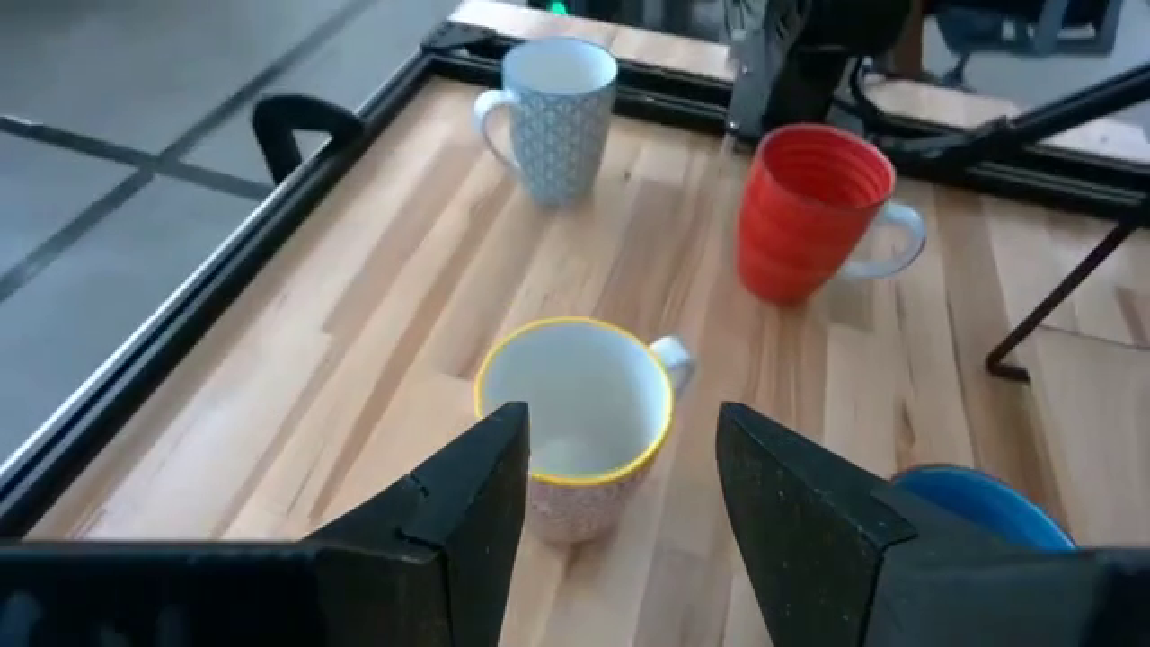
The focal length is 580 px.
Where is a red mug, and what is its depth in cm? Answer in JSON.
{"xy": [820, 180], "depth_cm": 40.8}
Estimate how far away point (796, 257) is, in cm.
37.8
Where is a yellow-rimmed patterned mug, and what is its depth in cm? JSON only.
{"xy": [597, 383], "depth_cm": 28.1}
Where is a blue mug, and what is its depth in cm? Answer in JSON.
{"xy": [967, 493], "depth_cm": 24.3}
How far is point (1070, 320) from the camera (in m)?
0.437
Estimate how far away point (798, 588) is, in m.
0.078
